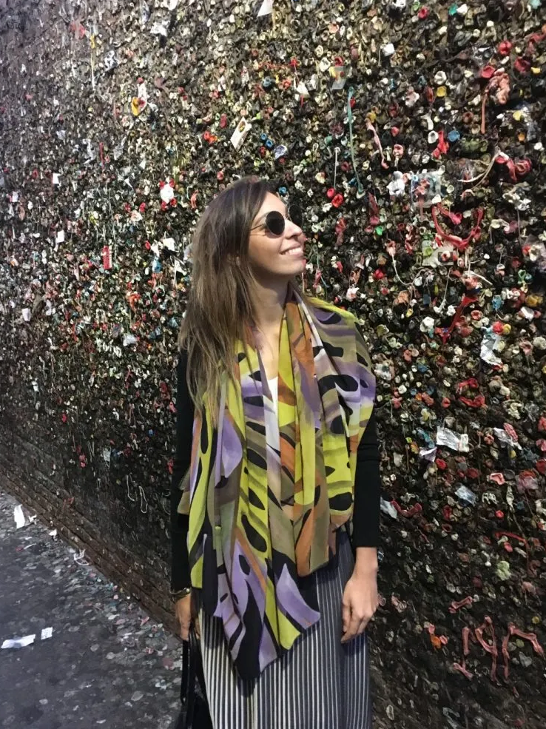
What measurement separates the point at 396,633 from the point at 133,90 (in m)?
2.74

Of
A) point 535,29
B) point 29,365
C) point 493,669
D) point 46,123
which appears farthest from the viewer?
point 29,365

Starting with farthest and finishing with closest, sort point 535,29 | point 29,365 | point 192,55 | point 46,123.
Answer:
1. point 29,365
2. point 46,123
3. point 192,55
4. point 535,29

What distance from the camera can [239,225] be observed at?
1453 millimetres

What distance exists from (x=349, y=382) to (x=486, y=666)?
3.29 feet

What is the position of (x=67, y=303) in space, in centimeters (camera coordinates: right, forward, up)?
(-139, 391, 41)

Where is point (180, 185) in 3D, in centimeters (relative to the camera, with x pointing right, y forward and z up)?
(-43, 269, 83)

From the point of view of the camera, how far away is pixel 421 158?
5.48 ft

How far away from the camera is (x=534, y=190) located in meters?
1.44

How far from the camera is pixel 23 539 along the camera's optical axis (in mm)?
4514

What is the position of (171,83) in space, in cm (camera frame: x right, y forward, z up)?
(-46, 264, 128)

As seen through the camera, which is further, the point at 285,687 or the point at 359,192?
the point at 359,192

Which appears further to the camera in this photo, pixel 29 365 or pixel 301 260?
pixel 29 365

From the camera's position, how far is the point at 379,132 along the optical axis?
178 centimetres

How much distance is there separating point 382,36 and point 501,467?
4.29 feet

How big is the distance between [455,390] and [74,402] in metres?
3.03

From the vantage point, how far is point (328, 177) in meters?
1.97

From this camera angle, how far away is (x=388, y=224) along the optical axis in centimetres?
181

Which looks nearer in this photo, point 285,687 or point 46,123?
point 285,687

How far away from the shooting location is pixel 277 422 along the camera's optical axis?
4.67 feet

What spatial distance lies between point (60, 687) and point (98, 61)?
3237 mm

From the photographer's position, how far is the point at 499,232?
1.53 m

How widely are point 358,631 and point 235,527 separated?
453 mm
